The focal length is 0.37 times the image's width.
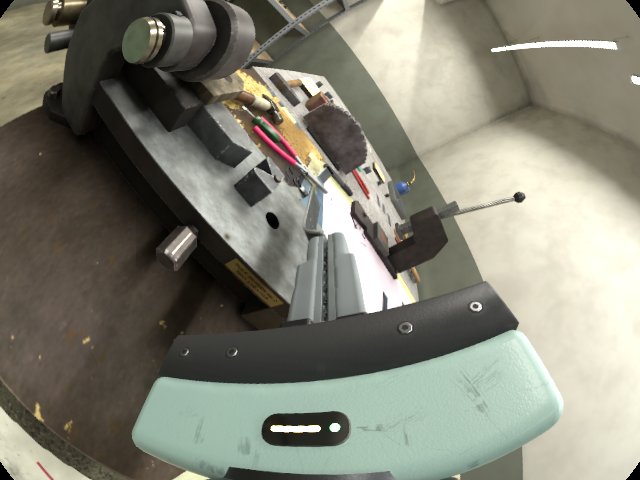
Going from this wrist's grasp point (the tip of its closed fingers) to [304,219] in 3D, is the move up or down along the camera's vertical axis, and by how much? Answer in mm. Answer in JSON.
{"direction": "up", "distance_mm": 20}

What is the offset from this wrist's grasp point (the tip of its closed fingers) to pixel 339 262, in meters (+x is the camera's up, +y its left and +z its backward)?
(-0.006, -0.003, 0.039)

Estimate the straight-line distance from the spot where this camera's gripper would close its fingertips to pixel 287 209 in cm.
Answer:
7.9

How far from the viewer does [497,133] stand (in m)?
1.445

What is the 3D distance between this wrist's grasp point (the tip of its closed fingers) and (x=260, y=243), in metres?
0.052

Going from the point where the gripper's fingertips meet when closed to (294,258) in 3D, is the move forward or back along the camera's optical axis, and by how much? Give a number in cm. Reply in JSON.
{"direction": "forward", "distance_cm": 4.3}

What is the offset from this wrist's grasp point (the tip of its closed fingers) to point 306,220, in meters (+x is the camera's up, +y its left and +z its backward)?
(0.019, 0.016, -0.018)

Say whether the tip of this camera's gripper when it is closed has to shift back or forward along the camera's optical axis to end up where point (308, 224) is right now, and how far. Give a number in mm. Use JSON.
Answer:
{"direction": "forward", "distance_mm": 22}

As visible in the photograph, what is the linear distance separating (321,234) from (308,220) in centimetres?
2.9

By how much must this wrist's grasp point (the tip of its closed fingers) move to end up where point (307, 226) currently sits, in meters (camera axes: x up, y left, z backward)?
(0.015, 0.015, -0.019)

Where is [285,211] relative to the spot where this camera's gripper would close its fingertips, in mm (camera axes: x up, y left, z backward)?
(31, 38, -58)

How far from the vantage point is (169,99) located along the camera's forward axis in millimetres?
110

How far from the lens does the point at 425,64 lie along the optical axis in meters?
1.492

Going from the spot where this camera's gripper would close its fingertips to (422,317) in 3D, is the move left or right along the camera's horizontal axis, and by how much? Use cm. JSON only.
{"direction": "right", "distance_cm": 2.1}

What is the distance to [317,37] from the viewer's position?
1.513 metres

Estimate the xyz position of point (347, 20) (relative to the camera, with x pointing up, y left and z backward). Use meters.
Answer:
(1.878, -0.235, -1.374)

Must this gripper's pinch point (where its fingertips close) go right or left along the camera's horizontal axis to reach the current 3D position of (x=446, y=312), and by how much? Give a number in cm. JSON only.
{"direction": "right", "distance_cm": 2.8}

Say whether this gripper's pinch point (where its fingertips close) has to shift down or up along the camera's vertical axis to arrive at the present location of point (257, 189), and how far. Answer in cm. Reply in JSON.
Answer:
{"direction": "up", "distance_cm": 4.1}
